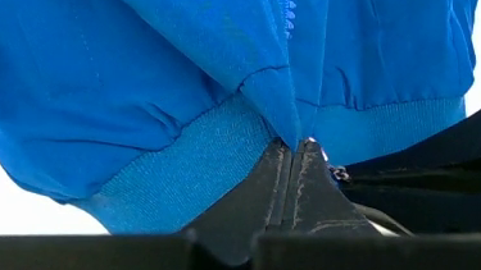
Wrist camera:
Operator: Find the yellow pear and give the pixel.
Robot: not in frame
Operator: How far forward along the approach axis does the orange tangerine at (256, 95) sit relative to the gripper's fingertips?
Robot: not in view
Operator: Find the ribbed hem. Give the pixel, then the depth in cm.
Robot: (184, 174), 20 cm
